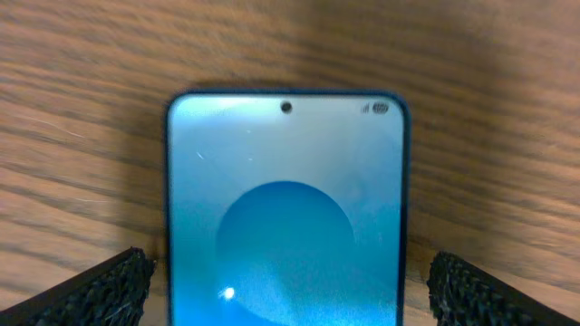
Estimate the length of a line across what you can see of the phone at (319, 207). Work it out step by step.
True span ≈ 7.5 cm
Endpoints: (167, 207), (406, 207)
Span in the image = 406 − 167 = 239 px
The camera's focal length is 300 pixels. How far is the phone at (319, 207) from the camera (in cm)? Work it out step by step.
Distance from the camera = focal length × true span / span in the image = 300 × 7.5 / 239 = 9.4 cm
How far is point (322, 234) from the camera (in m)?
0.090
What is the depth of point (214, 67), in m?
0.097
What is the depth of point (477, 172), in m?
0.100
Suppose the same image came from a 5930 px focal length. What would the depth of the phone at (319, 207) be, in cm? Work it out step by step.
Distance from the camera = focal length × true span / span in the image = 5930 × 7.5 / 239 = 186.1 cm
